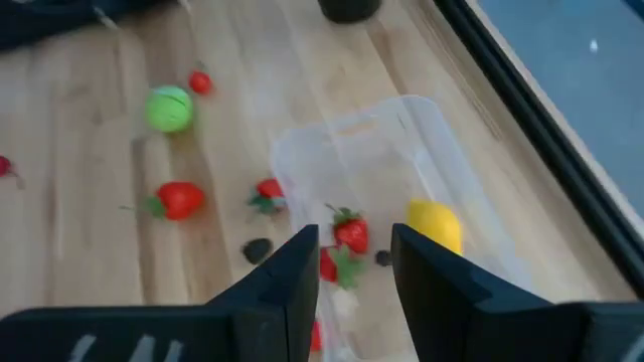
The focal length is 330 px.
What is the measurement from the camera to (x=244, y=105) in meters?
0.38

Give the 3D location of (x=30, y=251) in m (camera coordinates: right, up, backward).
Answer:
(-0.310, -0.072, -0.337)

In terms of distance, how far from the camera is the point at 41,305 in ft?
1.03

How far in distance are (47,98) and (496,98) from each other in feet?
1.80

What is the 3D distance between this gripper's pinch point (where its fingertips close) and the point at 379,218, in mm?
207

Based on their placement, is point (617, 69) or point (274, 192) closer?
point (274, 192)

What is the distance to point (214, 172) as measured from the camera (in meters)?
0.35

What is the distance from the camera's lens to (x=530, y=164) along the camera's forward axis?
0.32 m

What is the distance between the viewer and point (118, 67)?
1.401 feet

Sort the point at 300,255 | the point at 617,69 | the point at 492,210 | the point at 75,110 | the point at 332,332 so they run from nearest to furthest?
the point at 300,255 < the point at 332,332 < the point at 492,210 < the point at 75,110 < the point at 617,69

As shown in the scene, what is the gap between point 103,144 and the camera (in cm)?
38.1

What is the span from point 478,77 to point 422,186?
0.483 feet

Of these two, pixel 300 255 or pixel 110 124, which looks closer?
pixel 300 255

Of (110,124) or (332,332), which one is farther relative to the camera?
(110,124)

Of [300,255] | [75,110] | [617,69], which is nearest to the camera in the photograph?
[300,255]

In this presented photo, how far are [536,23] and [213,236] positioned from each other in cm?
178.0

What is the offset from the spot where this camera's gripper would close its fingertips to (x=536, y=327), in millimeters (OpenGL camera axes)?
(16, 0, 68)

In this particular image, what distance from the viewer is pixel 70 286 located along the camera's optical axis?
0.32 meters

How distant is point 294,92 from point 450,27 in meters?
0.20

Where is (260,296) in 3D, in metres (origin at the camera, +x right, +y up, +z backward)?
(-0.013, -0.021, -0.061)

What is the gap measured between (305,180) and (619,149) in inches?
56.94

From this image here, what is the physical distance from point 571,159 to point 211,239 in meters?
0.35

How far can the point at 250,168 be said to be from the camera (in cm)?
34.8

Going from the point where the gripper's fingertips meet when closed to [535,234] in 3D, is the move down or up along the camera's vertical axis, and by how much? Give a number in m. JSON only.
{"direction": "down", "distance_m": 0.028}

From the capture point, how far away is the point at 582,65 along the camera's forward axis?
138.7 centimetres

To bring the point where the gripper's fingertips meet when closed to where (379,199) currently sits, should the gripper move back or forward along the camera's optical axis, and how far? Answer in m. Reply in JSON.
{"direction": "forward", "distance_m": 0.210}

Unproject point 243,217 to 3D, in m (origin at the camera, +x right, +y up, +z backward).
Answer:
(-0.084, -0.035, -0.328)
